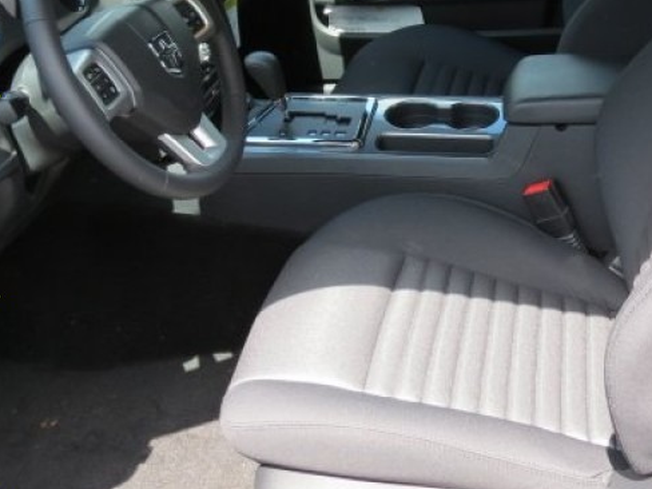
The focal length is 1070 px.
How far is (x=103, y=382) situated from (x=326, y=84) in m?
1.40

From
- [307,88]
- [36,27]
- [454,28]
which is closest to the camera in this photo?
[36,27]

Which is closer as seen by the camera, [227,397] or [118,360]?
[227,397]

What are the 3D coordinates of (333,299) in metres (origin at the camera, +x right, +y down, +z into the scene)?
(0.01, 0.08, 1.58)

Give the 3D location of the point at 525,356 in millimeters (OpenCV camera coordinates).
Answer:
(281, 156, 1511)

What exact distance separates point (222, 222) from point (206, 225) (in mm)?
38

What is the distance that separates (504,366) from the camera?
1.49m

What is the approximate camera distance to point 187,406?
7.02 feet

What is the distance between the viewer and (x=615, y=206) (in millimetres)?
1639

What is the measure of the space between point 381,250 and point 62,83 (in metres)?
0.56

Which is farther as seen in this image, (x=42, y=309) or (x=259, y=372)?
(x=42, y=309)

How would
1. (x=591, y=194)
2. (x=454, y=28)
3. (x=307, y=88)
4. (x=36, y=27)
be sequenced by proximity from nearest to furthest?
(x=36, y=27)
(x=591, y=194)
(x=454, y=28)
(x=307, y=88)

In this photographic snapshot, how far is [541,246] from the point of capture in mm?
1766

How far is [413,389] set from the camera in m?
1.43

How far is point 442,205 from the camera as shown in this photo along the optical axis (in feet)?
6.03

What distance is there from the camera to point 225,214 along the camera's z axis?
2137 millimetres

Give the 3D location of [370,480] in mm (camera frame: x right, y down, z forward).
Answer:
(57, 292, 1367)

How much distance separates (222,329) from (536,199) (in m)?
0.72

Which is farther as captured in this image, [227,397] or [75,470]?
[75,470]

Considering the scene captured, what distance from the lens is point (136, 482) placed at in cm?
198

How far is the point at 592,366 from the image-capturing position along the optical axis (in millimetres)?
1503

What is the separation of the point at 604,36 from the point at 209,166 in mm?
894

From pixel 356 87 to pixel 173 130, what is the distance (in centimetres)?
96
